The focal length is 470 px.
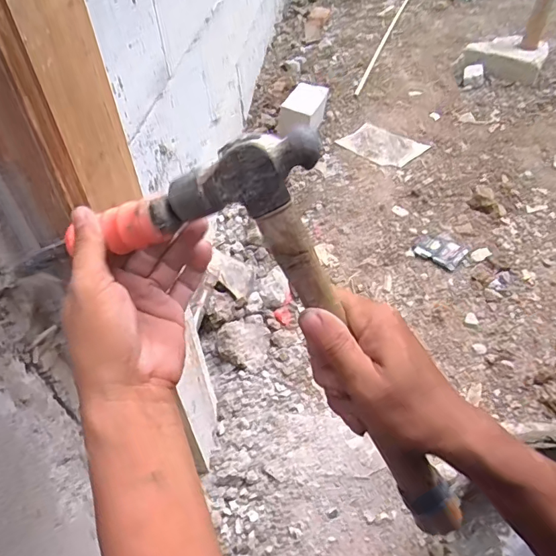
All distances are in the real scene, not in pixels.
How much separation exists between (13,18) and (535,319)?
1.008 meters

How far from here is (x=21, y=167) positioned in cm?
35.8

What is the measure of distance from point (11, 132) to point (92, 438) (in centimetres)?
22.3

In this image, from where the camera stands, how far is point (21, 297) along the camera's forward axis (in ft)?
1.392

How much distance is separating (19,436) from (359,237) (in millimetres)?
899

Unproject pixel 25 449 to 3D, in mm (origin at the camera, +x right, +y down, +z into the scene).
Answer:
(-230, 157, 427)

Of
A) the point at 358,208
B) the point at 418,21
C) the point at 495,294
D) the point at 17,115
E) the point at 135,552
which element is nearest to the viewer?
the point at 135,552

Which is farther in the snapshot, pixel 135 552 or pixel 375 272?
pixel 375 272

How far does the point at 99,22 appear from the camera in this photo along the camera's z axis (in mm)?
569

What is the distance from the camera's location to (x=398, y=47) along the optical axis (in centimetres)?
198.1

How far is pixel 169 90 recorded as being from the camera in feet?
2.658

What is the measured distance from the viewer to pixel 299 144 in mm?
257

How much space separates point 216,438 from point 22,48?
0.666 metres

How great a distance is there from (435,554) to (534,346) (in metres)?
0.558

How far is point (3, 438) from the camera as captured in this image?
39.4cm

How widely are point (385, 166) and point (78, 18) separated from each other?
1.138 metres

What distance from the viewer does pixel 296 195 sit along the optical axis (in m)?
1.311

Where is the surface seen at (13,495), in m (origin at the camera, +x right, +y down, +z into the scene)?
(-0.229, 0.188, 0.404)

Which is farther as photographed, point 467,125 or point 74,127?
point 467,125

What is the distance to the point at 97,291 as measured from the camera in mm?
286

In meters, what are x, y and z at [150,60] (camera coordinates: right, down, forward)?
(-0.198, -0.338, 0.726)

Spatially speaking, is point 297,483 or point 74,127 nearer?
point 74,127

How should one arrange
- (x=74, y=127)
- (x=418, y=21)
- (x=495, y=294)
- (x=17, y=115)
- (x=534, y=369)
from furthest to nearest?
(x=418, y=21) > (x=495, y=294) > (x=534, y=369) > (x=74, y=127) > (x=17, y=115)
